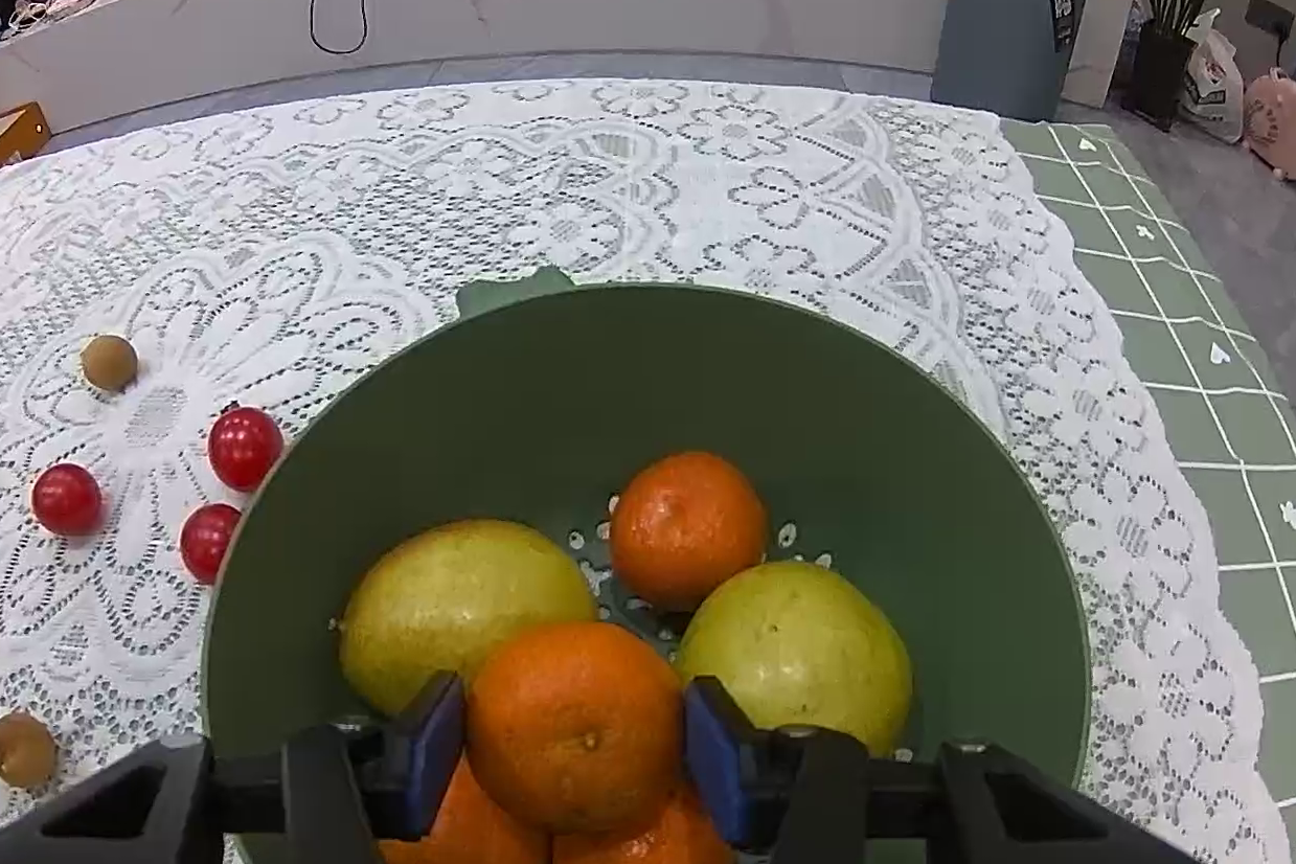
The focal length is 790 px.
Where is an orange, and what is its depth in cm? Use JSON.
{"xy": [574, 710], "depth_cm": 13.7}
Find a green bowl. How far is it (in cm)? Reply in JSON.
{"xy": [527, 409], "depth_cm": 22.9}
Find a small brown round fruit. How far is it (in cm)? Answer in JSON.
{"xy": [22, 749], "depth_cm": 20.8}
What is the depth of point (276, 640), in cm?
18.0
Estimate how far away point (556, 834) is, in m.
0.151
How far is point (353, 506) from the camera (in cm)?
20.5
